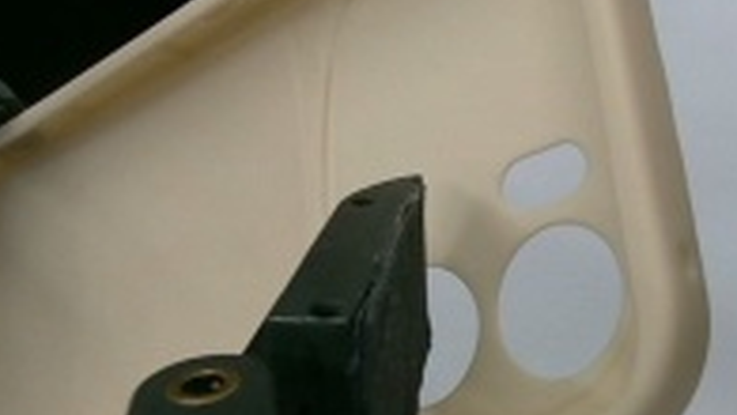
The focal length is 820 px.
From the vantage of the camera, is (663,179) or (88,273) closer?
(663,179)

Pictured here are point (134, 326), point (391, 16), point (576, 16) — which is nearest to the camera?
point (576, 16)

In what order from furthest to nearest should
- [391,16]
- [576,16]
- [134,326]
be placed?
[134,326] → [391,16] → [576,16]

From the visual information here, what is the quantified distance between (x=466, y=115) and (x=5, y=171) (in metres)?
0.123

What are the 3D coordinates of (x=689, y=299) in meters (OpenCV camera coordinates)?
(0.032, 0.009, 0.078)

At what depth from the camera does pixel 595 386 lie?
0.283 ft

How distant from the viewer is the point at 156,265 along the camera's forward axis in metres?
0.158

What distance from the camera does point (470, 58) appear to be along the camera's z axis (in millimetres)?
111

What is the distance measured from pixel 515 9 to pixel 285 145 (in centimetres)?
4.7

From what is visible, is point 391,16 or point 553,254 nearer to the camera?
point 391,16

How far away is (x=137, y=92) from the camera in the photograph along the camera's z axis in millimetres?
166

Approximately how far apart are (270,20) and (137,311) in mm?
59

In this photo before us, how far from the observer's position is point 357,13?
0.128m

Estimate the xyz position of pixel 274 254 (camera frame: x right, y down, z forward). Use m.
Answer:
(-0.014, 0.007, 0.136)

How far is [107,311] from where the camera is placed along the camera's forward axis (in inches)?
6.54

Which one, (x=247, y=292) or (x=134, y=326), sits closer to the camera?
(x=247, y=292)

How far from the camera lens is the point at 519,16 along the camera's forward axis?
0.351ft

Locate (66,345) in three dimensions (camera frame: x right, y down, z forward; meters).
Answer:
(-0.057, 0.027, 0.174)

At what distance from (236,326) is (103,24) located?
3.238ft

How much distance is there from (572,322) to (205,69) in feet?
0.614

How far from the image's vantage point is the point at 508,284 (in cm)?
32.4

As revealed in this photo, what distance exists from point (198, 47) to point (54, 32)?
0.943 meters

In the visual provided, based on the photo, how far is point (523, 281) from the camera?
323mm
